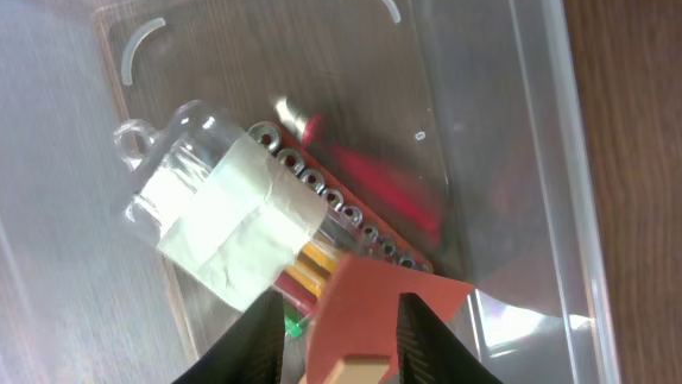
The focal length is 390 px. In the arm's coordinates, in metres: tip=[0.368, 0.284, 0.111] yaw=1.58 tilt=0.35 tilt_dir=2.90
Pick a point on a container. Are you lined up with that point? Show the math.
Container: at (436, 69)
Going straight down, the gripper lands at: (321, 235)
Gap right in the image ~ 0.066 m
Gap up in the image ~ 0.079 m
Image right, in the arm's axes = (cos(yaw), sin(yaw)) = (cos(1.58), sin(1.58)) = (-0.009, 1.000)
Image up, in the arm's axes = (-sin(yaw), cos(yaw)) = (-1.000, -0.009)
Move = gap right * image right + gap up * image up = 0.066 * (-0.009, 1.000) + 0.079 * (-1.000, -0.009) = (-0.080, 0.065) m
Target = tip + move = (0.368, 0.284) + (-0.080, 0.065) = (0.288, 0.349) m
Distance to move = sqrt((-0.080)**2 + 0.065**2) = 0.103 m
Lined up (within 0.02 m)? 0.103 >= 0.02, so no
